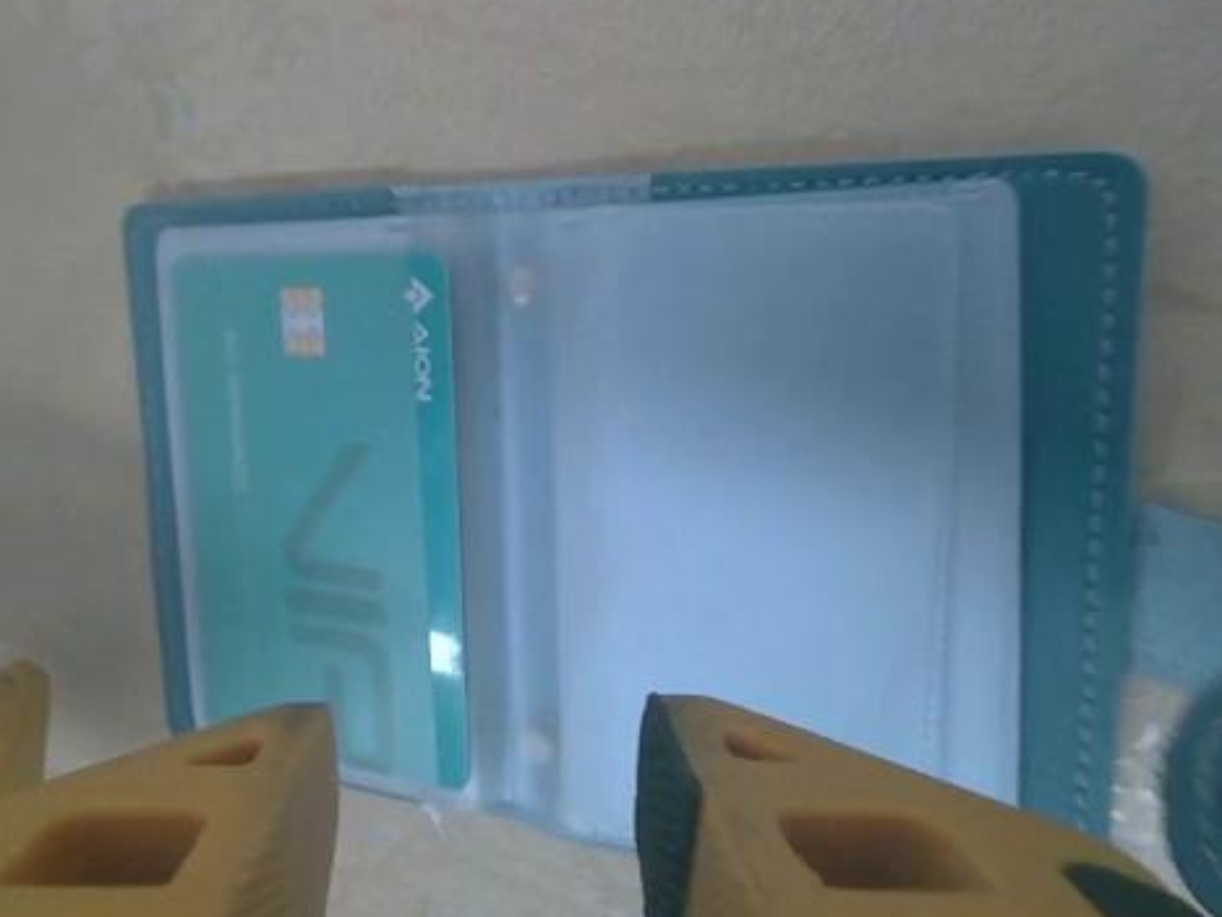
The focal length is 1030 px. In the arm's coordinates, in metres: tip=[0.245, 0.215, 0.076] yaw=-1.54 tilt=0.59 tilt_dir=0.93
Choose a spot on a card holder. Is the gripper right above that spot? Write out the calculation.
Card holder: at (753, 463)
Where the gripper would land: (690, 572)
Gap right in the image: about 0.009 m
Gap up in the image: about 0.017 m
Image right, in the arm's axes = (cos(yaw), sin(yaw)) = (cos(-1.54), sin(-1.54)) = (0.031, -1.000)
Image up, in the arm's axes = (-sin(yaw), cos(yaw)) = (1.000, 0.031)
Move = gap right * image right + gap up * image up = 0.009 * (0.031, -1.000) + 0.017 * (1.000, 0.031) = (0.017, -0.008) m
New position = tip + move = (0.245, 0.215) + (0.017, -0.008) = (0.262, 0.207) m
Distance to move = sqrt(0.017^2 + (-0.008)^2) = 0.019 m
Lined up (within 0.02 m)? 0.019 < 0.02, so yes
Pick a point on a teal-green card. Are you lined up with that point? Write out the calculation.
Teal-green card: at (325, 510)
Where the gripper would land: (690, 572)
Gap right in the image: about -0.061 m
Gap up in the image: about 0.003 m
Image right, in the arm's axes = (cos(yaw), sin(yaw)) = (cos(-1.54), sin(-1.54)) = (0.031, -1.000)
Image up, in the arm's axes = (-sin(yaw), cos(yaw)) = (1.000, 0.031)
Move = gap right * image right + gap up * image up = -0.061 * (0.031, -1.000) + 0.003 * (1.000, 0.031) = (0.001, 0.061) m
New position = tip + move = (0.245, 0.215) + (0.001, 0.061) = (0.246, 0.276) m
Distance to move = sqrt(0.001^2 + 0.061^2) = 0.061 m
Lined up (within 0.02 m)? 0.061 >= 0.02, so no
